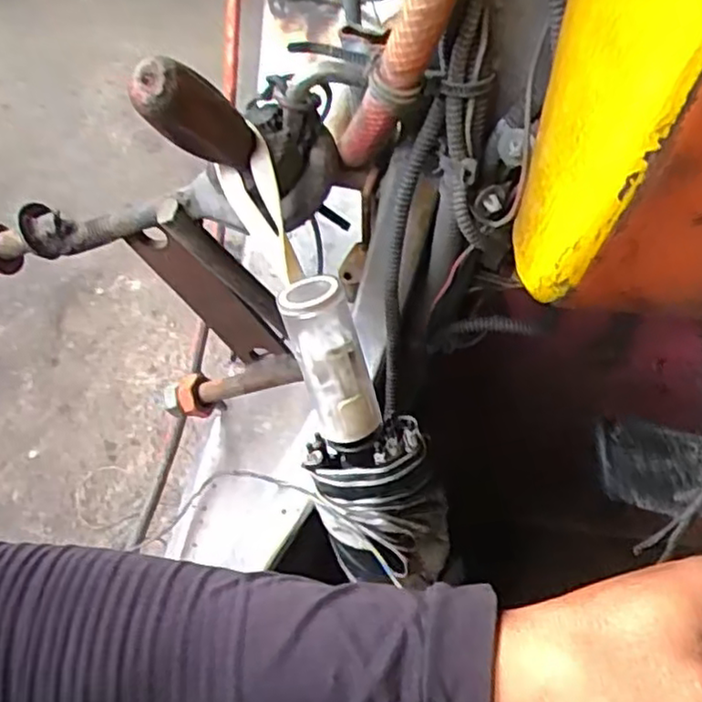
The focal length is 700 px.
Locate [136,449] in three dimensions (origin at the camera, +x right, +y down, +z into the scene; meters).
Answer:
(-0.404, 0.186, 1.310)

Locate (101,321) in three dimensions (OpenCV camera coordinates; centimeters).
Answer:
(-54.5, -6.5, 152.0)

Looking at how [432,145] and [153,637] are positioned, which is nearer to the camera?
[153,637]

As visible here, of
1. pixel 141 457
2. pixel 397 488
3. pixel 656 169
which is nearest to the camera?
pixel 656 169

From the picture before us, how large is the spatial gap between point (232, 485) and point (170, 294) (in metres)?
0.952

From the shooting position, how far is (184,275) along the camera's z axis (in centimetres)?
43.3

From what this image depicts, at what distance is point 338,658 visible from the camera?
0.843 ft

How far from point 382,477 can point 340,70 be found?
7.70 inches

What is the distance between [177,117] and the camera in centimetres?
26.3

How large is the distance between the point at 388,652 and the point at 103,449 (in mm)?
1159

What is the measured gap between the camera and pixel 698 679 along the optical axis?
0.739ft

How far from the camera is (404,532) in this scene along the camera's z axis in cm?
36.6

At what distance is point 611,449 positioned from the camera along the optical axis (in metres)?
0.461

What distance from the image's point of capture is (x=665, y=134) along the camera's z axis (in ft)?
0.553

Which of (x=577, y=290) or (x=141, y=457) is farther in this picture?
(x=141, y=457)

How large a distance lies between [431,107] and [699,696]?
24.2cm

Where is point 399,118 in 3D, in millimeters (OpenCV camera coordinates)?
(21, -98, 293)

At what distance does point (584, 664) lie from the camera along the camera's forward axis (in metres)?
0.235

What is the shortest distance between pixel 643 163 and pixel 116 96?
2.271m

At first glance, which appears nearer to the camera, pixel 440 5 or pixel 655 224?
pixel 655 224

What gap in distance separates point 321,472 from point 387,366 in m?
0.071

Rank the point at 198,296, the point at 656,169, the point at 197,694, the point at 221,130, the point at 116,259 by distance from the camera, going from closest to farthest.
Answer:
the point at 656,169
the point at 197,694
the point at 221,130
the point at 198,296
the point at 116,259

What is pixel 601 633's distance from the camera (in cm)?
24.1
